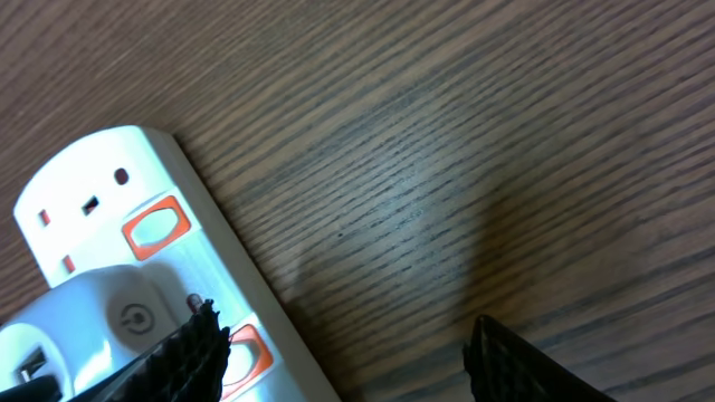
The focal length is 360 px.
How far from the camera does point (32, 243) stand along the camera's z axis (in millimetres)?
138

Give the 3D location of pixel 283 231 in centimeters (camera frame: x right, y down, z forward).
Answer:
(-2.7, 1.2, 13.7)

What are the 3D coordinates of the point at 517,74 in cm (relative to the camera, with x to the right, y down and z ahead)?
(5.3, -4.1, 11.8)

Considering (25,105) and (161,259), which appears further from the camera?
(25,105)

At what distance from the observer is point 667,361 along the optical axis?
104 millimetres

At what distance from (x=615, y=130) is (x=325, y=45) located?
101 millimetres

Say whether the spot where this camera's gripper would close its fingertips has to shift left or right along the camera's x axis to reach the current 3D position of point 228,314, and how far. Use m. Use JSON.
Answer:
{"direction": "left", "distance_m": 0.042}

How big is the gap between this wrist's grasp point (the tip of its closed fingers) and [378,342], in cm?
3.6

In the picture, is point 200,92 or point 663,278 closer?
point 663,278

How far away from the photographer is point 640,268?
0.106m

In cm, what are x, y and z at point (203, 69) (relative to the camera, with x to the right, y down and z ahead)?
(-6.2, -5.4, 15.0)

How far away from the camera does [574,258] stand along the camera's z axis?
111 millimetres

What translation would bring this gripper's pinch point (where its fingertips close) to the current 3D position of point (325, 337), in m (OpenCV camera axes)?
(-0.010, 0.015, 0.037)

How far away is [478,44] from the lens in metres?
0.121

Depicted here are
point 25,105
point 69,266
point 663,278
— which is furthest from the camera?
point 25,105

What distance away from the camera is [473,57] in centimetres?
12.1

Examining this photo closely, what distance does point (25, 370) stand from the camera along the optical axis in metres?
0.092

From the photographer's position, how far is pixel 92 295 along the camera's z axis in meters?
0.096

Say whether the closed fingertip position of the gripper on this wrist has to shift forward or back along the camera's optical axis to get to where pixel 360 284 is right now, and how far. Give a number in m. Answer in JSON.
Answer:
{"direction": "forward", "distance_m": 0.034}

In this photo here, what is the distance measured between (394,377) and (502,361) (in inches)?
2.25

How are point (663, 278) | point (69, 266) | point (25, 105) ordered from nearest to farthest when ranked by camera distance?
point (663, 278) → point (69, 266) → point (25, 105)

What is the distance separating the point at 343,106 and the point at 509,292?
85 millimetres

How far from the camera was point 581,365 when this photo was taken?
0.109m

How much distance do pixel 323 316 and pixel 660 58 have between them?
0.135 metres

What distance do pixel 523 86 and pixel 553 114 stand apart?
0.043 ft

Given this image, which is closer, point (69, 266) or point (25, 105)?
point (69, 266)

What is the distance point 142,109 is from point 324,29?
8.8cm
